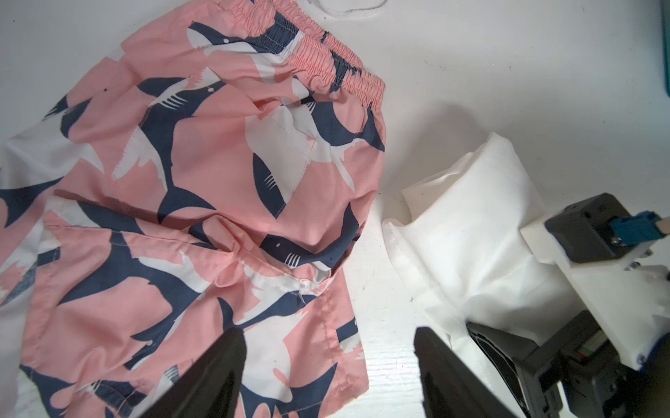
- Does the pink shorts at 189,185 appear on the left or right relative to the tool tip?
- Left.
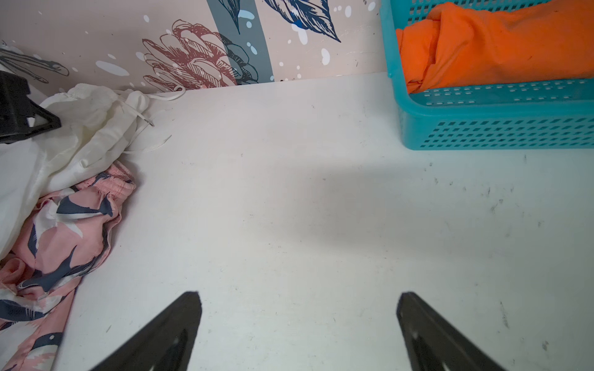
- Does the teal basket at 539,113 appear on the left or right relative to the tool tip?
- Right.
